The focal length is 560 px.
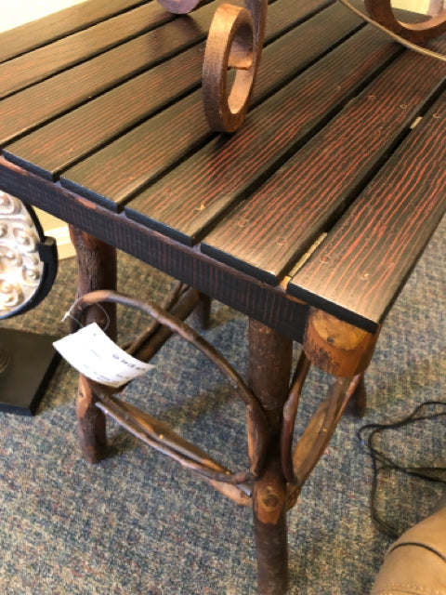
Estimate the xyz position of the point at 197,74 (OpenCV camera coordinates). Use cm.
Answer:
(-3, -29, 73)

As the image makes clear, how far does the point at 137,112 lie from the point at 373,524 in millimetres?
818

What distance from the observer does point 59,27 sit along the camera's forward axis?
2.76ft

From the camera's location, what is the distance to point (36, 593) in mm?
931

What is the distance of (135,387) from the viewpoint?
1.23 m

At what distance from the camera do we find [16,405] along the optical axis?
1.14 m

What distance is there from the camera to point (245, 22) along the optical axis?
0.59 metres

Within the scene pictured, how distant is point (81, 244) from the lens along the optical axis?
79cm

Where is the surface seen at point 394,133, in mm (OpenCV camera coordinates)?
(198, -189, 645)

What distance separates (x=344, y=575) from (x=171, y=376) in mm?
528

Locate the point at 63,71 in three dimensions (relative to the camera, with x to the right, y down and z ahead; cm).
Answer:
(-21, -30, 74)

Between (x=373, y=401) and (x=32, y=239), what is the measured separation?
77cm

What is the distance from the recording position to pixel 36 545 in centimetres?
98

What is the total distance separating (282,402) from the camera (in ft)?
2.33

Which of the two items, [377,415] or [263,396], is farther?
[377,415]

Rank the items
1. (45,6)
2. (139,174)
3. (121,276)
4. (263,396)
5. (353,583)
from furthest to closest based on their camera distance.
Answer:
(121,276)
(45,6)
(353,583)
(263,396)
(139,174)

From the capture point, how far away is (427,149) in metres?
0.63

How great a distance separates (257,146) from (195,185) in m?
0.10

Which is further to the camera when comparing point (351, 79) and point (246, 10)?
point (351, 79)

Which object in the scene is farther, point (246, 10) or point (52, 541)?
point (52, 541)

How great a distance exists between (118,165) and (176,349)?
76 centimetres

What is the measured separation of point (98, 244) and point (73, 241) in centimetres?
4

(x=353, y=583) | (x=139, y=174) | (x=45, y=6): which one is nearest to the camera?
(x=139, y=174)
